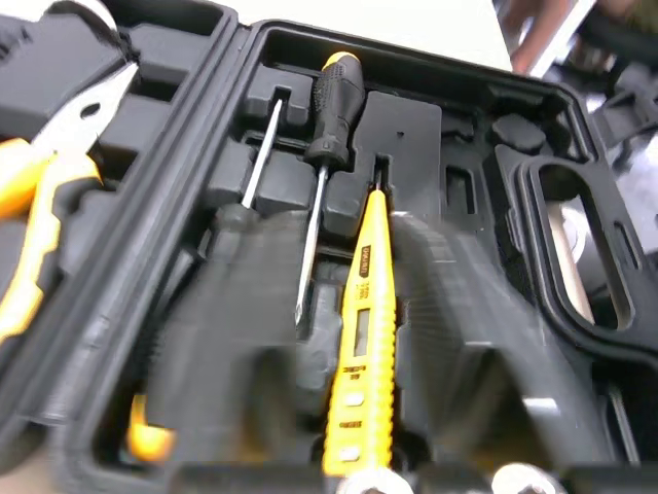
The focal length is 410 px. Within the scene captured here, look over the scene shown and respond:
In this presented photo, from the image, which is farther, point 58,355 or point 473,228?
point 473,228

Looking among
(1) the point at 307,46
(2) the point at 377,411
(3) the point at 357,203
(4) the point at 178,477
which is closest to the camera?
(4) the point at 178,477

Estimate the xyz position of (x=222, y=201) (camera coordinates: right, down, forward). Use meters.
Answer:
(-0.042, -0.018, 0.160)

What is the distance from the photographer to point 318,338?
0.124m

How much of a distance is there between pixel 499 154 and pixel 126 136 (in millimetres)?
172

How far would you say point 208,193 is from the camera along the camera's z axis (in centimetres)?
15.7

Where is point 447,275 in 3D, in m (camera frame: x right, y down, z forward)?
(0.020, 0.005, 0.069)

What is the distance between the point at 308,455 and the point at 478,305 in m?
0.067

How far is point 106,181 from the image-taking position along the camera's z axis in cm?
16.3

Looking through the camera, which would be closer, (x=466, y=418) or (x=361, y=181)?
(x=466, y=418)

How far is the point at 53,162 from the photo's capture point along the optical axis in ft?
0.481

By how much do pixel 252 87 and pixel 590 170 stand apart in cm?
17.5

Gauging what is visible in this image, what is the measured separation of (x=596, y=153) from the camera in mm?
213

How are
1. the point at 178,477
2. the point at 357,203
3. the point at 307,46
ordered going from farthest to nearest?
the point at 307,46, the point at 357,203, the point at 178,477

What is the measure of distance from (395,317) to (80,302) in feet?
0.302

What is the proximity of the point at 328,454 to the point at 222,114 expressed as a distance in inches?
5.51

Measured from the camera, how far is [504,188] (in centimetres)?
18.9

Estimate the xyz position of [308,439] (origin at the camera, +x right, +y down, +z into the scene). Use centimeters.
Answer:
(-0.5, 5.1, 10.6)

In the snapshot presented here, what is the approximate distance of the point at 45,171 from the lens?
0.144m

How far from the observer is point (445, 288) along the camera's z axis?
0.218 feet

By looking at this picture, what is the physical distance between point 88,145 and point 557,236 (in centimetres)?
20.1

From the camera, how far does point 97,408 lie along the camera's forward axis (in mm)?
101
